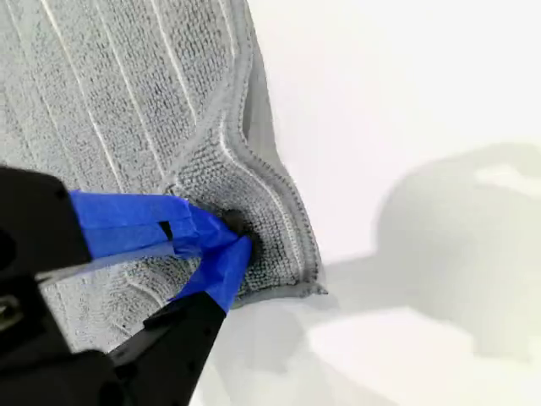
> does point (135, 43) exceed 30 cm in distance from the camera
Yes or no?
No.
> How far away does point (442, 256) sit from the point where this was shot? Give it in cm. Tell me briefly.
I'd estimate 11.7 cm.
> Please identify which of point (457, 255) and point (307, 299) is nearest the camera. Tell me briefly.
Going with point (457, 255).
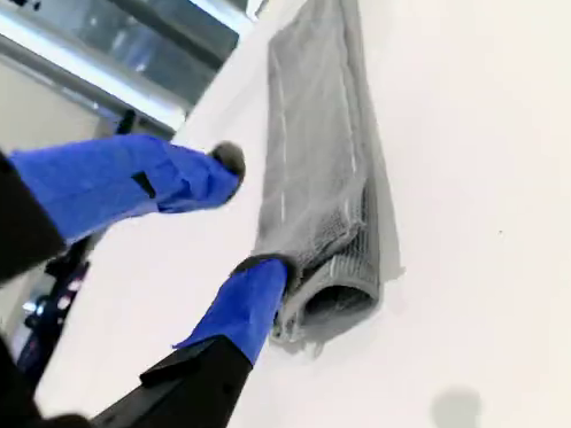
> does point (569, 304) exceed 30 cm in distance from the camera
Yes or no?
No.
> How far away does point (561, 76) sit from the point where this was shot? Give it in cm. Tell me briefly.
I'd estimate 20.1 cm.
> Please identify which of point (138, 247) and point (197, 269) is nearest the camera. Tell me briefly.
Going with point (197, 269).
